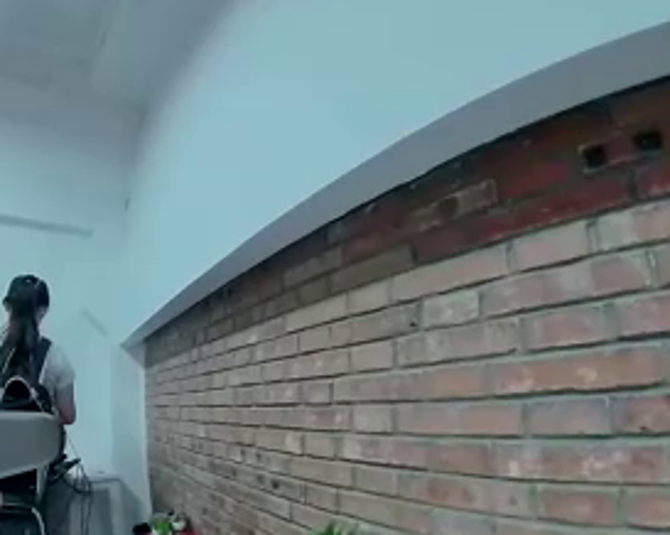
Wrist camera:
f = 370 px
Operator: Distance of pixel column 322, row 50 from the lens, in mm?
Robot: 779 millimeters.
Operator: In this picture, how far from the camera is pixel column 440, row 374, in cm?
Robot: 54.2 centimeters.
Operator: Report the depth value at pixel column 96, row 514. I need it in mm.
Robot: 1358 millimeters.
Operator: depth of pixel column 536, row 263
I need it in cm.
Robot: 46.8 centimeters.
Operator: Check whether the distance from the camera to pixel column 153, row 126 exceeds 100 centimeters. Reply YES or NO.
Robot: YES.
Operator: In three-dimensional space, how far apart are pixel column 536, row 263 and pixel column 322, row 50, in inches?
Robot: 24.7 inches.
